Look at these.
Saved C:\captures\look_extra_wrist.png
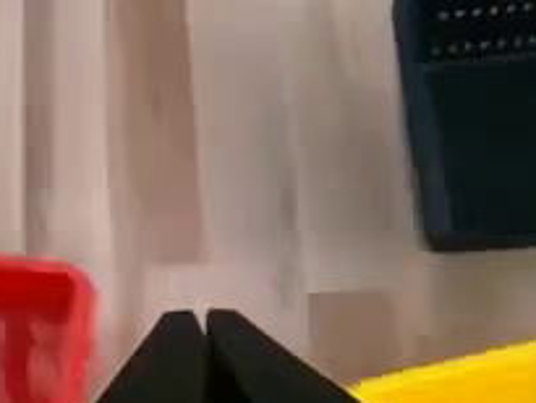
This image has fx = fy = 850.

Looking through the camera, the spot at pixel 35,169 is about 0.413 metres away.
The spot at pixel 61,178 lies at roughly 0.411 metres from the camera.
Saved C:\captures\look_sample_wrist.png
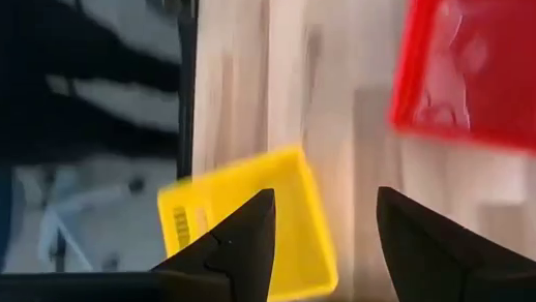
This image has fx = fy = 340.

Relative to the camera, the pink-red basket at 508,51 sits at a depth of 0.247 metres.
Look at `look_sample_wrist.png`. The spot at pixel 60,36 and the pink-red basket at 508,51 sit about 0.803 metres from each other.
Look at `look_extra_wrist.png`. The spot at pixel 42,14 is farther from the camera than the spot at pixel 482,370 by 0.118 metres.
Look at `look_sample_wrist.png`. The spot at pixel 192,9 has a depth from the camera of 0.396 metres.
